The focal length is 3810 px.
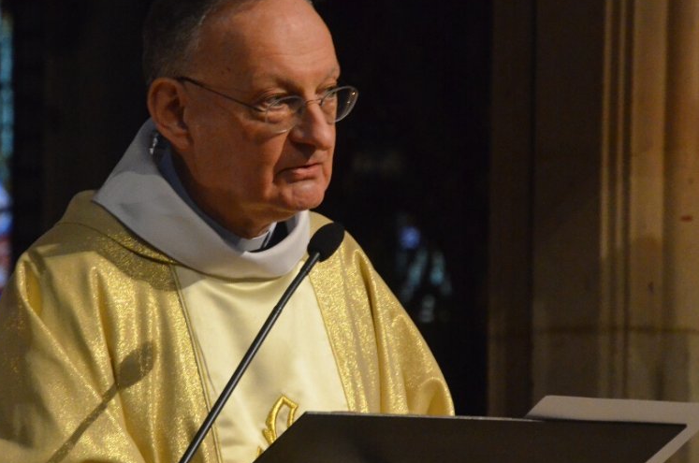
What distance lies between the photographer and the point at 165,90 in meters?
6.15

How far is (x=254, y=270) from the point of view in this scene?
6392 mm

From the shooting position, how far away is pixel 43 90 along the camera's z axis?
842 inches

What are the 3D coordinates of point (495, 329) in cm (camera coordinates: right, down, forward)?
(45, 30, 1164)

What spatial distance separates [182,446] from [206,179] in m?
0.45

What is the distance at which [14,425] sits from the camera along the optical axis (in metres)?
5.73

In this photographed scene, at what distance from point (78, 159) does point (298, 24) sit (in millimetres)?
14359

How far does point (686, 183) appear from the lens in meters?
11.0

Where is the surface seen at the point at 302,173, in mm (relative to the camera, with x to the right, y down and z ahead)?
(-73, -91, 5953)

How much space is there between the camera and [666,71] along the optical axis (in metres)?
11.0

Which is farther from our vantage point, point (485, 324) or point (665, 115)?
point (485, 324)

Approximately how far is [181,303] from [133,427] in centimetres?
43

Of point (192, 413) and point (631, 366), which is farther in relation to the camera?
point (631, 366)

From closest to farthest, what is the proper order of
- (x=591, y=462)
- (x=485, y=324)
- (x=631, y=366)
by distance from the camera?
(x=591, y=462) < (x=631, y=366) < (x=485, y=324)

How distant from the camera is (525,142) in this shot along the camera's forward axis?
1168 cm

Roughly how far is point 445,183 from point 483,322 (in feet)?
3.95

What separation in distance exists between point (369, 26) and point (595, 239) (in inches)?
267

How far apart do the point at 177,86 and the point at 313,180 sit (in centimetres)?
32

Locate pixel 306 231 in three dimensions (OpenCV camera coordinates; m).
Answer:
(-0.07, 0.00, 6.42)

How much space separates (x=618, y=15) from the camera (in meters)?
11.1

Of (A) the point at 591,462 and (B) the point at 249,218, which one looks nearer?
(A) the point at 591,462

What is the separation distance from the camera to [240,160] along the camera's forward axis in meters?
5.98

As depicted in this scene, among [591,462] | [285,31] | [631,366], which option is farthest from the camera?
[631,366]
